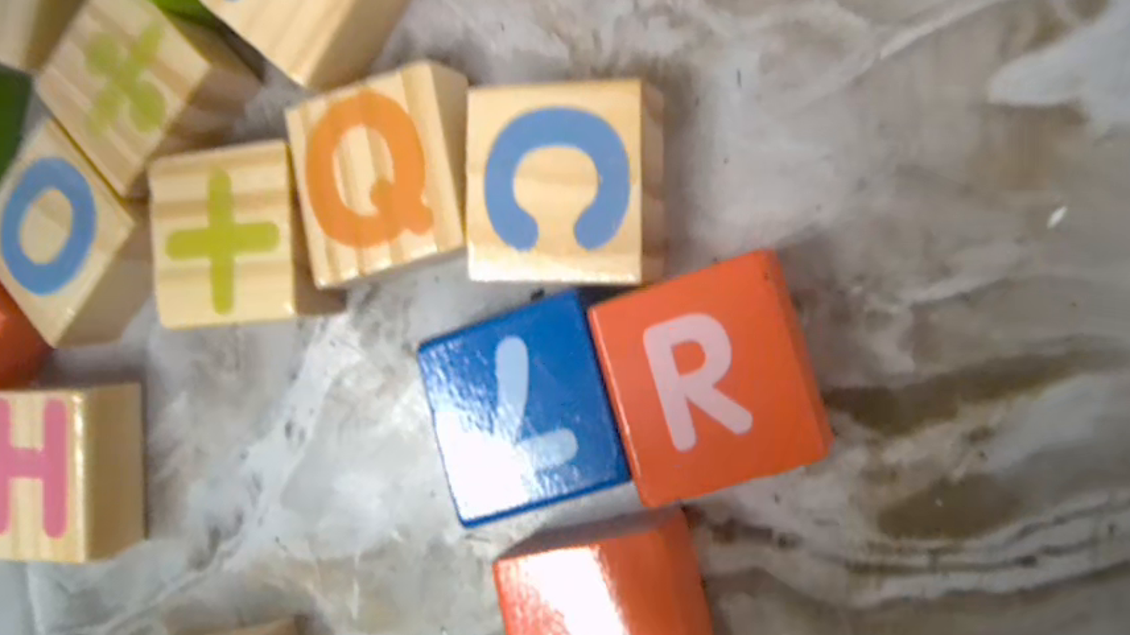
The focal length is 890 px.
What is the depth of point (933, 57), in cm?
13.8
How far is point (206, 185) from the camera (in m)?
0.16
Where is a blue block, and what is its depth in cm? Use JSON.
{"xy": [524, 421], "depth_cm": 13.8}
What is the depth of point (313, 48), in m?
0.15
